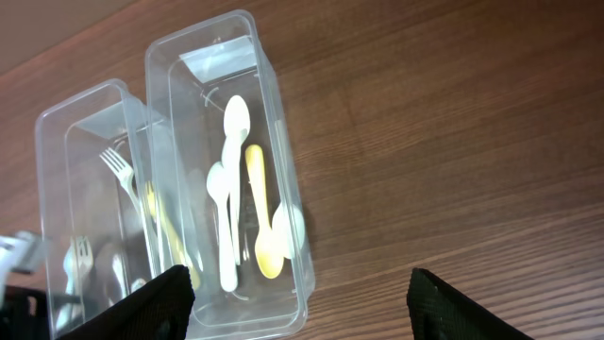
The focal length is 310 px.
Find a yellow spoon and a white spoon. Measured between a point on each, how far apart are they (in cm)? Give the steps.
Yellow spoon: pixel (269, 258), depth ≈ 34.8 cm
White spoon: pixel (217, 183), depth ≈ 38.9 cm
Offset across the image ≈ 10.8 cm
Depth offset = 38.9 - 34.8 = 4.1 cm
Straight-line distance = sqrt(offset across the image^2 + depth offset^2) = sqrt(10.8^2 + 4.1^2) = 11.6 cm
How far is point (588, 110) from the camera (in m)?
0.311
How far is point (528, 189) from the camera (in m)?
0.311
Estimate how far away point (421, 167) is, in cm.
34.2
